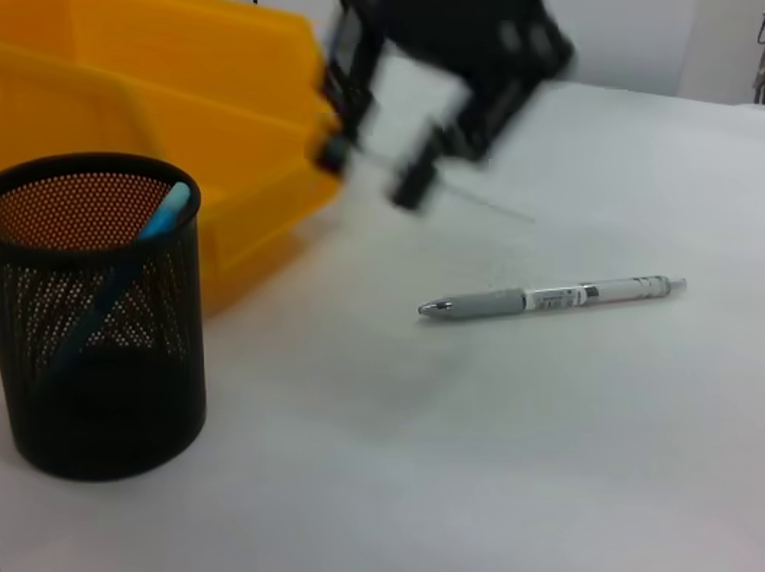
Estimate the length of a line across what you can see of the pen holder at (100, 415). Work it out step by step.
Actual span ≈ 12.9 cm
Edge pixels: (80, 155), (90, 479)
Apparent span = √((90 − 80)² + (479 − 155)²) = 324 px
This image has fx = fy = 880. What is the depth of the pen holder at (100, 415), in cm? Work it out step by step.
Depth = focal length × actual span ÷ apparent span = 880 × 12.9 ÷ 324 = 35.0 cm
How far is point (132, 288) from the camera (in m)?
0.309
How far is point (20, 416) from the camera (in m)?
0.342
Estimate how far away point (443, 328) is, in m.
0.446
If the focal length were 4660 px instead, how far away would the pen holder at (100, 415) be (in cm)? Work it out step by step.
Depth = focal length × actual span ÷ apparent span = 4660 × 12.9 ÷ 324 = 185.5 cm
